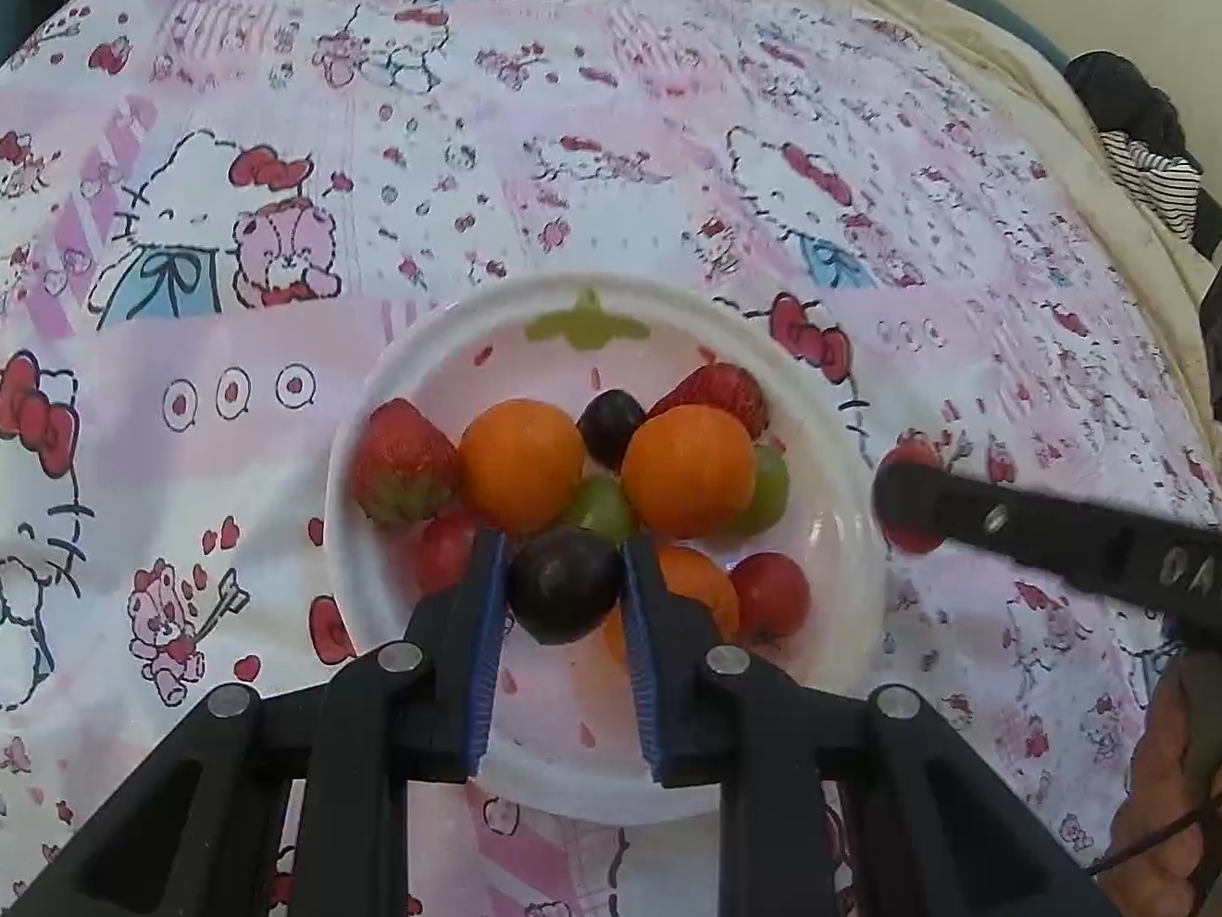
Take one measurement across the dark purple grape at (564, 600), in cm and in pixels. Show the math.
Real span ≈ 2.5 cm
Opposite edges: (564, 525), (564, 644)
Span in pixels = 644 − 525 = 119 px
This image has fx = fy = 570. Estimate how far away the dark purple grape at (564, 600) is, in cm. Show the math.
Distance = focal length × real span ÷ span in pixels = 570 × 2.5 ÷ 119 = 12.0 cm
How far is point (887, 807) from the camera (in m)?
0.048
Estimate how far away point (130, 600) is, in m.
0.139
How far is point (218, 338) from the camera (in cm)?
17.7
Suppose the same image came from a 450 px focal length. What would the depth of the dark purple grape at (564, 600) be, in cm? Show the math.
Distance = focal length × real span ÷ span in pixels = 450 × 2.5 ÷ 119 = 9.5 cm
